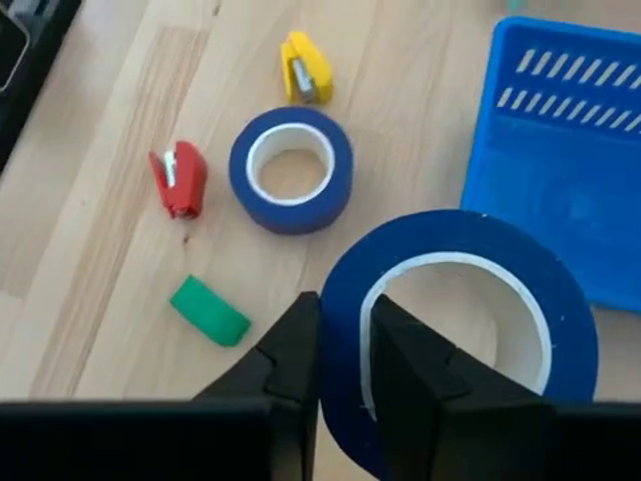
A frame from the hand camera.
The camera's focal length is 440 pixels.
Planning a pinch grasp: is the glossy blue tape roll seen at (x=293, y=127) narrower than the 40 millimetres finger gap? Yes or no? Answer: No
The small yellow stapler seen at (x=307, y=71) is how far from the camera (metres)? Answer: Approximately 0.233 metres.
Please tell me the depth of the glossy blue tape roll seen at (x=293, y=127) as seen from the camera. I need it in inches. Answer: 8.5 inches, roughly.
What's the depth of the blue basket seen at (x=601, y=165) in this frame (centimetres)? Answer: The camera is 22.1 centimetres from the blue basket seen at (x=601, y=165).
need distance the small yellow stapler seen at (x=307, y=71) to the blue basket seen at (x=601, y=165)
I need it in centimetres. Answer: I get 16.0 centimetres.
